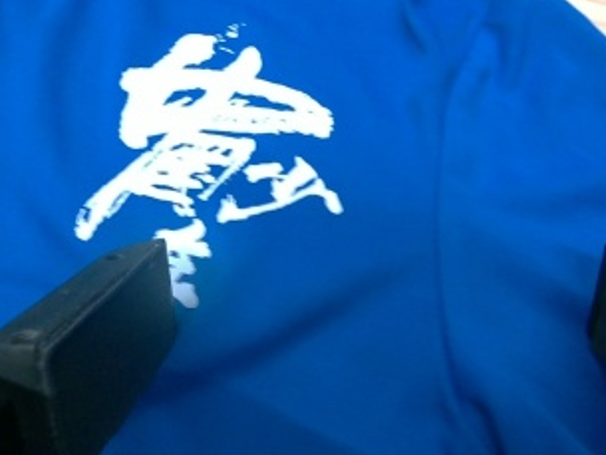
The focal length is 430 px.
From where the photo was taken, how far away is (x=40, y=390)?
59mm

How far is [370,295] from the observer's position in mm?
92

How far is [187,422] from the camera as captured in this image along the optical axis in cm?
8.9

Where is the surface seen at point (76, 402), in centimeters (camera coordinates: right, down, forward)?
(-3.2, 2.5, 6.4)

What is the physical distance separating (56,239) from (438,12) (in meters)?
0.141

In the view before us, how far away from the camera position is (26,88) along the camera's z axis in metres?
0.146

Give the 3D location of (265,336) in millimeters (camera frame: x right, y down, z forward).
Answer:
(-9, 27, 109)

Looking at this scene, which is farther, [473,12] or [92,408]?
[473,12]

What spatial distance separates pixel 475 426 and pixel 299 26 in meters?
0.133

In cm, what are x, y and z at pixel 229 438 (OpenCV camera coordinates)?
(-1.7, 4.8, 10.0)

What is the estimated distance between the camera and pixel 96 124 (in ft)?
0.459

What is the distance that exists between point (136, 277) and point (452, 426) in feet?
0.215

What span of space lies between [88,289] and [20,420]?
0.020 meters

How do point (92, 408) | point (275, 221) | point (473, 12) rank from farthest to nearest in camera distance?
1. point (473, 12)
2. point (275, 221)
3. point (92, 408)

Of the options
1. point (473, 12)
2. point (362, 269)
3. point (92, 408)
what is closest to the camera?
point (92, 408)

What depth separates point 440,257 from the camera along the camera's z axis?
0.112 m

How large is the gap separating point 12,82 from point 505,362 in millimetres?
168

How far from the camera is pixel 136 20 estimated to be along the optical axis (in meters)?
0.156

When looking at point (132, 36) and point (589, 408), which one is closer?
point (589, 408)

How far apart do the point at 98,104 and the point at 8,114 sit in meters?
0.027

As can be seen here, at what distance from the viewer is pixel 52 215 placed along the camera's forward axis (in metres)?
0.128

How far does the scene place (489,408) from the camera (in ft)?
0.266

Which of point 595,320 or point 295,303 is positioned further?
point 295,303
